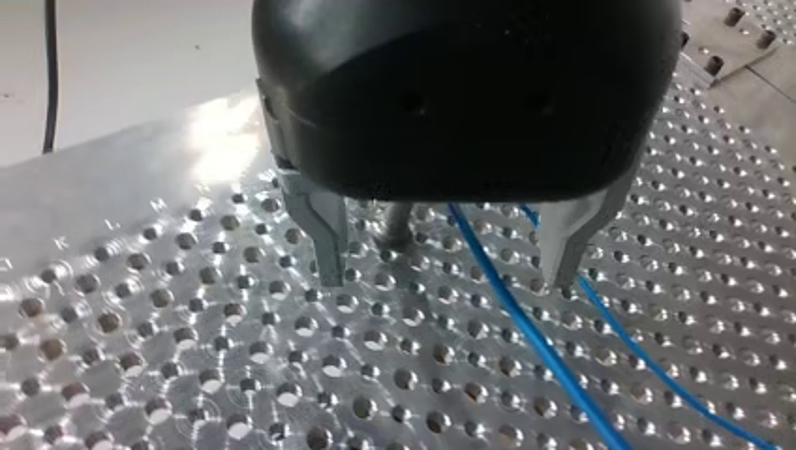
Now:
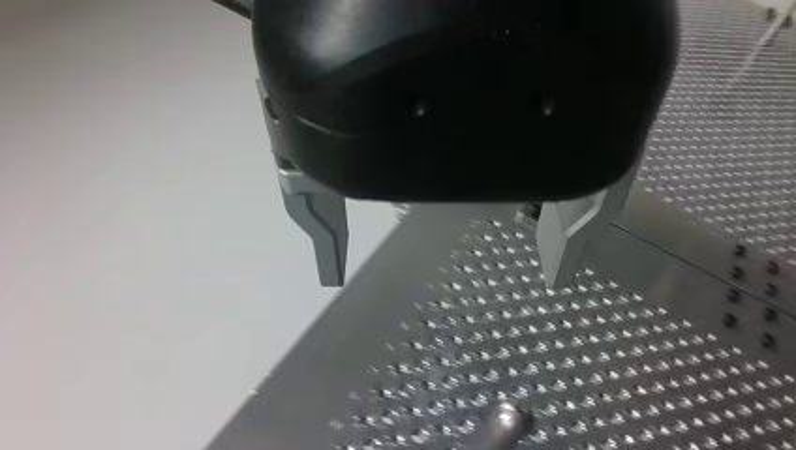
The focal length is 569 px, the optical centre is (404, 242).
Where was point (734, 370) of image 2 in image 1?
out of view
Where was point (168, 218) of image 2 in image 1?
out of view
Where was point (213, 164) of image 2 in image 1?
out of view
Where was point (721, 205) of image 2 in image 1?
out of view
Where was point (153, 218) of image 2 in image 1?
out of view
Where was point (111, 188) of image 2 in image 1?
out of view
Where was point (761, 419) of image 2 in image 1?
out of view
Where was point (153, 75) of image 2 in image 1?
out of view
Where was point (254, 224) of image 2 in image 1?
out of view
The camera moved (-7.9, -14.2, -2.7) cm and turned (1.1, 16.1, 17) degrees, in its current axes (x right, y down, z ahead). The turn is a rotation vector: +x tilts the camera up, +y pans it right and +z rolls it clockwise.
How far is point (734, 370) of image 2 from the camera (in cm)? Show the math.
Same point in image 1: out of view, so can't triangulate
Depth ≈ 41.0 cm
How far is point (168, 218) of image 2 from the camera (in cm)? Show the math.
Same point in image 1: out of view, so can't triangulate
Depth ≈ 39.2 cm
